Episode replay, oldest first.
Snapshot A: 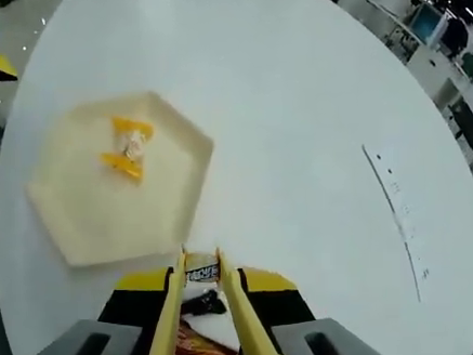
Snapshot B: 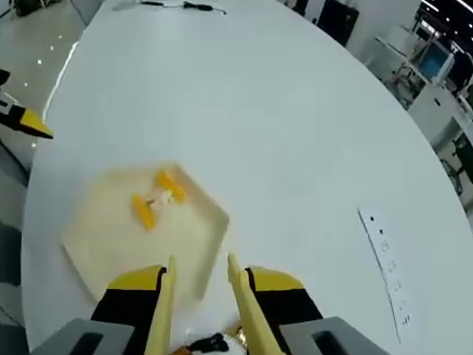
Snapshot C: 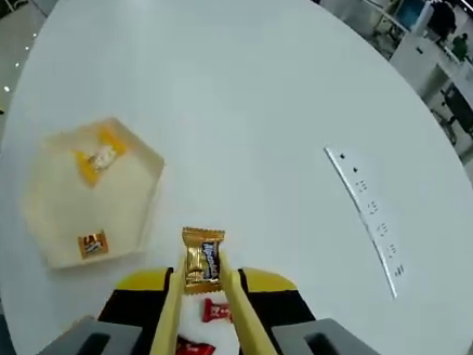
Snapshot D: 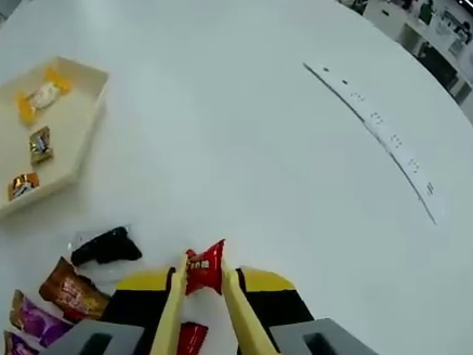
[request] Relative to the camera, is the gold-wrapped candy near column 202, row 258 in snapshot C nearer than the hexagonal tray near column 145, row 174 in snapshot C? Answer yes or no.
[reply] Yes.
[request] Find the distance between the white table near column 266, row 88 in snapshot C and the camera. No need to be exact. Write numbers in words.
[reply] Seventeen inches.
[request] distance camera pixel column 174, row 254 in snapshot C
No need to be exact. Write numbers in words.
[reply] Ten inches.
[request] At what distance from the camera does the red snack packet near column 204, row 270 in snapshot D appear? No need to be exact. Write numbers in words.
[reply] Five inches.
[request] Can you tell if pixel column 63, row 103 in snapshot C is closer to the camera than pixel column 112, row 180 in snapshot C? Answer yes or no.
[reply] No.
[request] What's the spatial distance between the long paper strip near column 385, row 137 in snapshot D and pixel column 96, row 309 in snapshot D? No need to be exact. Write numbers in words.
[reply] Fourteen inches.
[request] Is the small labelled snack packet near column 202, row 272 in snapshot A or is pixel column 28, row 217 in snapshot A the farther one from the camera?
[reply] Pixel column 28, row 217 in snapshot A.
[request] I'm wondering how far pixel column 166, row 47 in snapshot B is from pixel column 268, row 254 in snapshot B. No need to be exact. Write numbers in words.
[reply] Twenty-four inches.
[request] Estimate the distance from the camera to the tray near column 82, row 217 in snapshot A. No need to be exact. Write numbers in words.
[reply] Eight inches.
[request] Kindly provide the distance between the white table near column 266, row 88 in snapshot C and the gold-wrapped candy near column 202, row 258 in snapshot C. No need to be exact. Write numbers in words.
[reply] Fifteen inches.
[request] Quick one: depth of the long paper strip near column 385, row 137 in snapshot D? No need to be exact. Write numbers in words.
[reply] Ten inches.
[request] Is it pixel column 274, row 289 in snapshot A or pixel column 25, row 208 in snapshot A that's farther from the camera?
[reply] Pixel column 25, row 208 in snapshot A.
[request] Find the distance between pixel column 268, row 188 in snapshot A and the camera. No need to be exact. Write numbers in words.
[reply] Eleven inches.
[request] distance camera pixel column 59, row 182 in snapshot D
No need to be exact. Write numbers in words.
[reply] Five inches.
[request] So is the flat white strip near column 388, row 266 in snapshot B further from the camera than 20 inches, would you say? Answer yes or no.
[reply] No.
